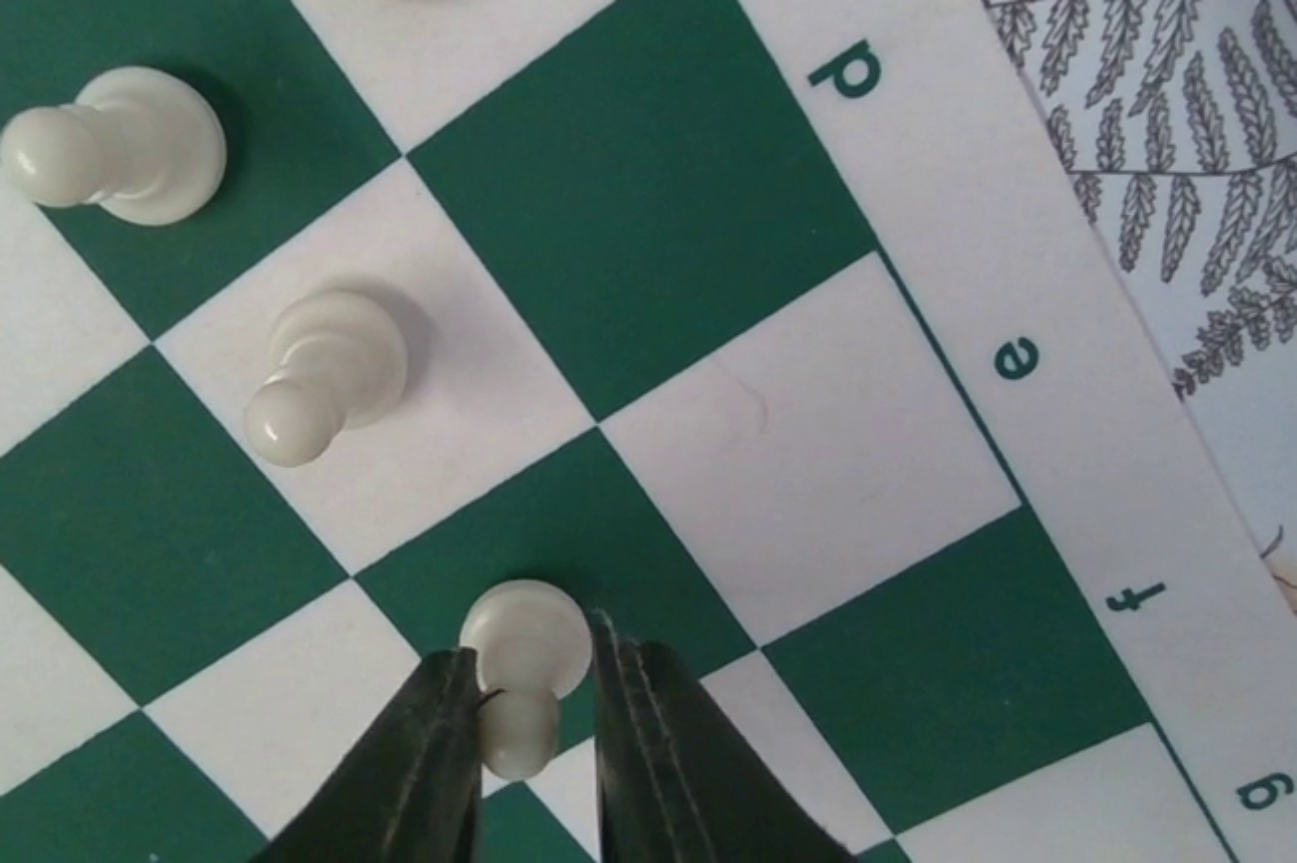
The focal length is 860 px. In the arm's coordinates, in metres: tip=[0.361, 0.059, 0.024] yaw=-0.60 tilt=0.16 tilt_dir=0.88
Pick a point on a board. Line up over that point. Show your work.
Board: pixel (649, 161)
Going straight down, the gripper lands at: (555, 695)
Offset right in the image ≈ 0.011 m
Offset up in the image ≈ 0.057 m
Image right, in the arm's axes = (cos(yaw), sin(yaw)) = (cos(-0.60), sin(-0.60)) = (0.825, -0.565)
Image up, in the arm's axes = (-sin(yaw), cos(yaw)) = (0.565, 0.825)
Move = offset right × image right + offset up × image up = 0.011 × (0.825, -0.565) + 0.057 × (0.565, 0.825) = (0.041, 0.041) m
Goal = tip + move = (0.361, 0.059) + (0.041, 0.041) = (0.402, 0.100) m
Distance to move = √(0.041² + 0.041²) = 0.058 m
Already lined up (within 0.02 m)? 0.058 ≥ 0.02, so no
